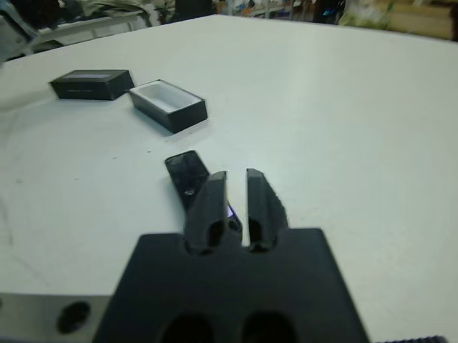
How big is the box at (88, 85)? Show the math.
Physical size: about 12.8 cm
Edge pixels: (51, 85), (133, 85)
Size in pixels = 133 - 51 = 82 px
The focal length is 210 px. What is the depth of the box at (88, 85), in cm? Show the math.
Depth = focal length * physical size / size in pixels = 210 * 12.8 / 82 = 32.8 cm
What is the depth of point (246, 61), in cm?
40.4
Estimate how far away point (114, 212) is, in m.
0.156
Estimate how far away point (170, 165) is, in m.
0.166
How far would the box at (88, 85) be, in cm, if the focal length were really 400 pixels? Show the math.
Depth = focal length * physical size / size in pixels = 400 * 12.8 / 82 = 62.4 cm
